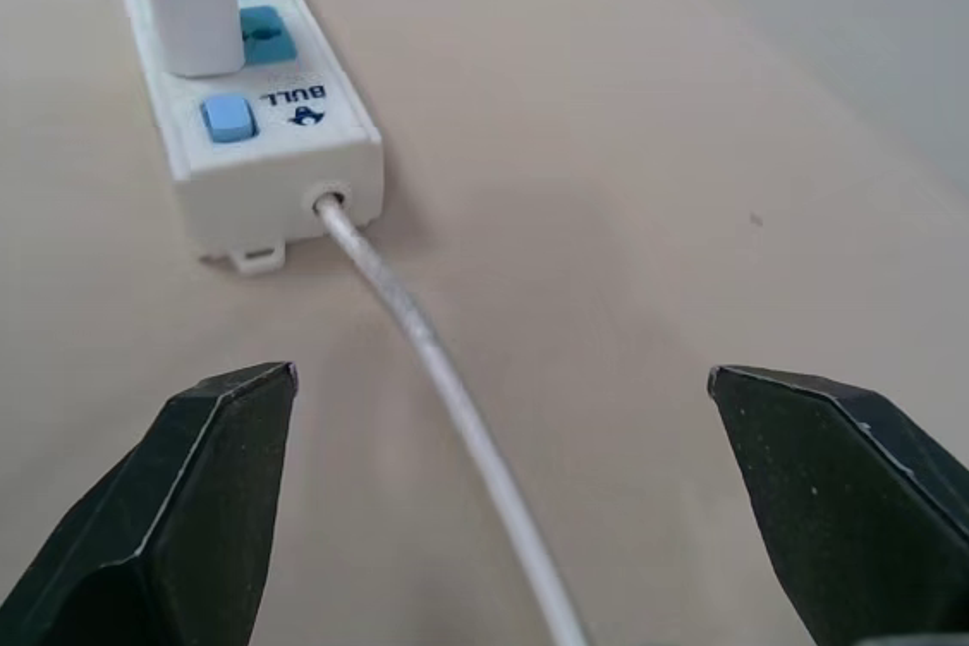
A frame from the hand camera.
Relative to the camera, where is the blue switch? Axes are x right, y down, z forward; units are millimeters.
(-63, -57, 193)
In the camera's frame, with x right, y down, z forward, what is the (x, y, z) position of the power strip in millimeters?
(-51, -54, 197)
